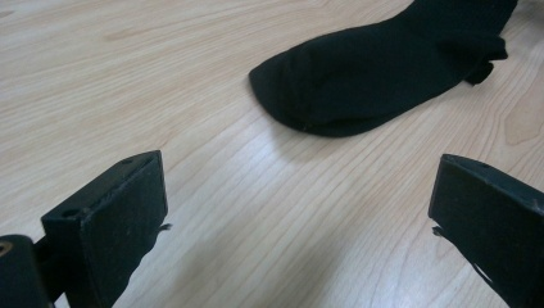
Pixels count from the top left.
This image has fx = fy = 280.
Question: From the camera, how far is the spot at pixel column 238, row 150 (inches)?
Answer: about 5.8in

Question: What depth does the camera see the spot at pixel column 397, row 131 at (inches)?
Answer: about 6.8in

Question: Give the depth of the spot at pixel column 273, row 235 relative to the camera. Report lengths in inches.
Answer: about 4.9in

